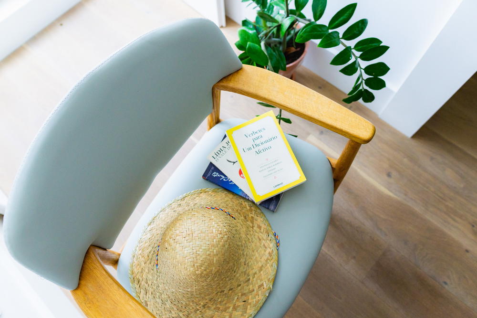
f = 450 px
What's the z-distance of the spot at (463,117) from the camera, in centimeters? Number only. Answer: 191.4
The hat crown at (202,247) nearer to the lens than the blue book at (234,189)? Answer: yes
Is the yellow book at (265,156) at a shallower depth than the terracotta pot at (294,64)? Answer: yes
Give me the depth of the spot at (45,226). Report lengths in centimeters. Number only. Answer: 90.1
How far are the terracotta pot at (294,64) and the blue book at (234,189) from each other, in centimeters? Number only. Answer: 72.9
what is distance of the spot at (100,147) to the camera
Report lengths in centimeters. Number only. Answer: 94.6
